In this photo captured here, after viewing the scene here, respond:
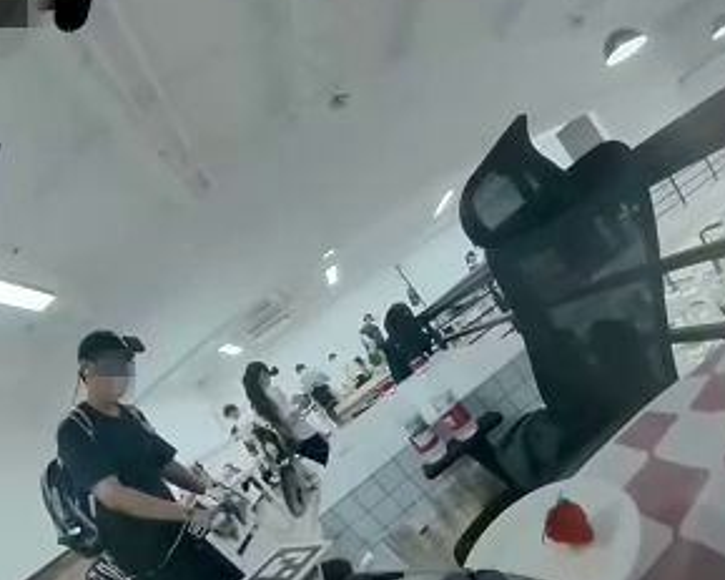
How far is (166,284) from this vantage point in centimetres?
483.0

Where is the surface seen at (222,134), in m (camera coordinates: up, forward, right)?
(1.594, 4.036, -1.453)

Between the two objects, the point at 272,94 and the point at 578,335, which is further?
the point at 272,94

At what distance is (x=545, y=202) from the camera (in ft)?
2.39

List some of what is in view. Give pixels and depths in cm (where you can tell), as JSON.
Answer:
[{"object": "plate", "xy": [565, 543], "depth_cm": 22.2}, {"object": "person", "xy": [129, 465]}]

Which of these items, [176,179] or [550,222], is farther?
[176,179]

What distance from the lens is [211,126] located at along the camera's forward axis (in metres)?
3.85

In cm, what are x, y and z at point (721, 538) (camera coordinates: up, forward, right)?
(-17.0, 15.3, 25.5)

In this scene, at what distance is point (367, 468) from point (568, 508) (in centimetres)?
88.8

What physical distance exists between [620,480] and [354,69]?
182.50 inches

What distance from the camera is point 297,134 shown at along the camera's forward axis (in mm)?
4374

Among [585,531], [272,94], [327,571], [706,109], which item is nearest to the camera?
[585,531]

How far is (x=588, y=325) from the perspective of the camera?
71.1 cm

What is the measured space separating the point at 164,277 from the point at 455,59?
4188mm

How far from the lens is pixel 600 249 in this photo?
63.3 cm

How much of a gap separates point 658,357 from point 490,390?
1.683ft

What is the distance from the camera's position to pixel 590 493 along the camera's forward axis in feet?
0.82

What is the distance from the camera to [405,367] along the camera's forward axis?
2683 millimetres
